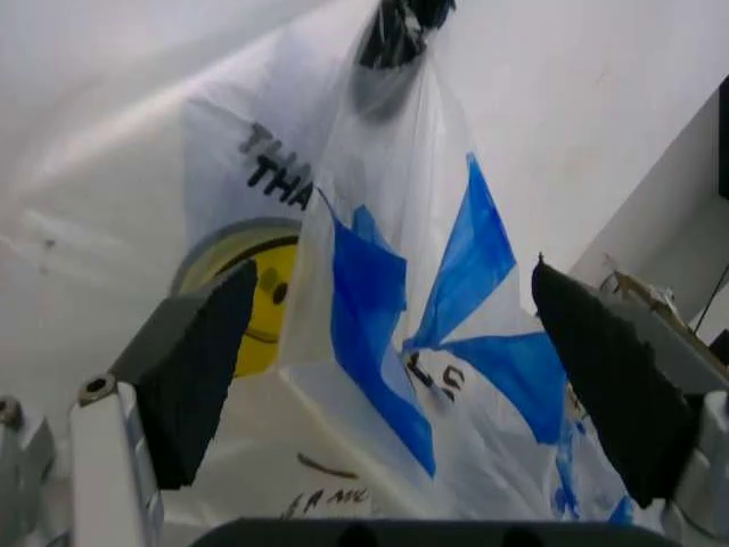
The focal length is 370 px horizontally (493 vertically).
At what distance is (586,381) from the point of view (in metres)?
0.101

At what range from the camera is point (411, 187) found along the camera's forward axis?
0.329m

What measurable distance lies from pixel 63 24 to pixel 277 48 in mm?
110

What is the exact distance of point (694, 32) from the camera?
44.7 cm

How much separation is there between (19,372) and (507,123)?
1.363 feet

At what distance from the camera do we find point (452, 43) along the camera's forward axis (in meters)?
0.305

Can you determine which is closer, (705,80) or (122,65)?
(122,65)

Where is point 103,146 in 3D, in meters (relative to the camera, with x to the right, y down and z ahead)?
(-0.136, -0.052, 0.194)

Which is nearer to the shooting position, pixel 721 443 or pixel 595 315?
pixel 721 443

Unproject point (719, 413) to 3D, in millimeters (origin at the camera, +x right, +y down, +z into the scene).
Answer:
(68, 19, 69)

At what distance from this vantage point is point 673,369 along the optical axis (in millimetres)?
78

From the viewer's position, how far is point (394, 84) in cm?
27.1

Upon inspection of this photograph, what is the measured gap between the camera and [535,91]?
37.6cm

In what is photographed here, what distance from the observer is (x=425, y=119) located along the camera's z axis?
1.063 ft

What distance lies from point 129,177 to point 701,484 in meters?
0.244

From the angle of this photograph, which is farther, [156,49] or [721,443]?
[156,49]

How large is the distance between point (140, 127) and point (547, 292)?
206 mm
